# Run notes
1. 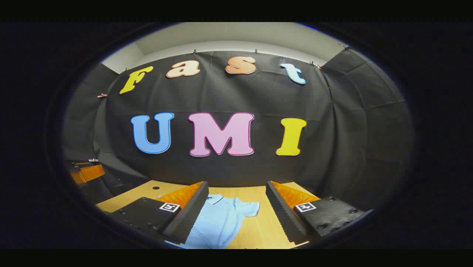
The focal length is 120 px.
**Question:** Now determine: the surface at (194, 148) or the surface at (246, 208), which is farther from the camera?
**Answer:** The surface at (194, 148).

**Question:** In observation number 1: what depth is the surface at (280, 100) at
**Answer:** 27.7 in.

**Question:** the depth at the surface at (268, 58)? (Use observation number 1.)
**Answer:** 26.4 in.

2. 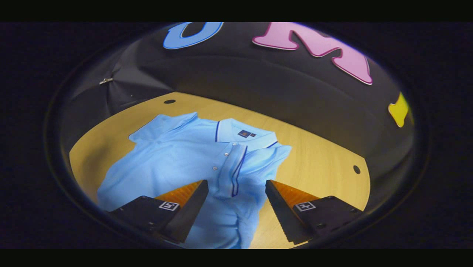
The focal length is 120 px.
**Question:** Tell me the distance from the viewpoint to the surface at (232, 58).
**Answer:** 12.7 in.

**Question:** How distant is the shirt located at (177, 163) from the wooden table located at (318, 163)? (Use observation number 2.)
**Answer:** 15.0 in.

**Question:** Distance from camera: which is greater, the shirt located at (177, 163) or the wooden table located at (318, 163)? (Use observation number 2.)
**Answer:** The wooden table.

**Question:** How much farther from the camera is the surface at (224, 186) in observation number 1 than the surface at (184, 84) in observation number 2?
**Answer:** 11.2 in.

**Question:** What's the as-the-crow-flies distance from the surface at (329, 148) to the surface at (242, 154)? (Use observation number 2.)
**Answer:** 14.9 in.

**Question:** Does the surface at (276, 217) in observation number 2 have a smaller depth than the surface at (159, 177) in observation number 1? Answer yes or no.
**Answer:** Yes.

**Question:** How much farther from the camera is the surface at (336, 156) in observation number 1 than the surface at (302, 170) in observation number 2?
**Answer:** 17.7 in.

